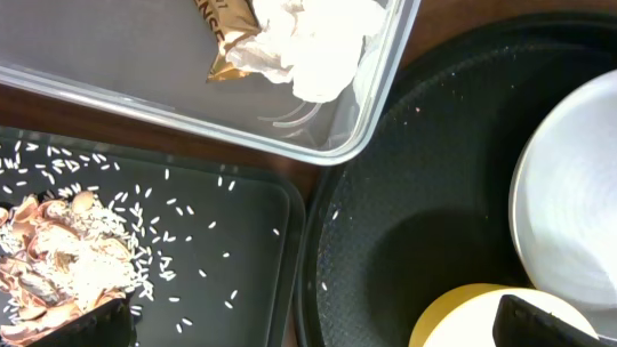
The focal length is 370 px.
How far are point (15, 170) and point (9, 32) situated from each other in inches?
3.50

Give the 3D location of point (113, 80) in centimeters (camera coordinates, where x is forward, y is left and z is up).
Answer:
(24.6, 12.7, 6.1)

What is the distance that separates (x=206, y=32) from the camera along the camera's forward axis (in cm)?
24.7

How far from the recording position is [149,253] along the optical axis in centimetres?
25.1

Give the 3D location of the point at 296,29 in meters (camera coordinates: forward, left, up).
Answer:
(0.201, 0.006, 0.077)

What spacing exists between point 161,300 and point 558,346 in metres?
0.242

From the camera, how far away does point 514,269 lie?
0.855 ft

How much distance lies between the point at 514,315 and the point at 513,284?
0.208 m

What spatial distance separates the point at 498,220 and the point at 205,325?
8.64 inches

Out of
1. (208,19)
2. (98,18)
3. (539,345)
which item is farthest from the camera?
(98,18)

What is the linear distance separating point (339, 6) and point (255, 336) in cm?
21.6

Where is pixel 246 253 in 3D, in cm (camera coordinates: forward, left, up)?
(25.4, 4.3, -5.5)

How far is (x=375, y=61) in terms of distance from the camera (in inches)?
6.30

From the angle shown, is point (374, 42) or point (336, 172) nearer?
point (374, 42)

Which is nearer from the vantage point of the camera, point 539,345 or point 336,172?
point 539,345

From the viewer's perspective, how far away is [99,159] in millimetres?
249

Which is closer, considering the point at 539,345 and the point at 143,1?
the point at 539,345

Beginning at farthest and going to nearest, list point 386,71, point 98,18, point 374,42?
1. point 98,18
2. point 374,42
3. point 386,71

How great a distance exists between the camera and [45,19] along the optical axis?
0.801ft

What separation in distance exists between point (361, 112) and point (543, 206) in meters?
0.183

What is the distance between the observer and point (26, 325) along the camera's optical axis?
0.244m

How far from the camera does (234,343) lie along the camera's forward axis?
0.256 meters

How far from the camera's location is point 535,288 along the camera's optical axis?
260 mm
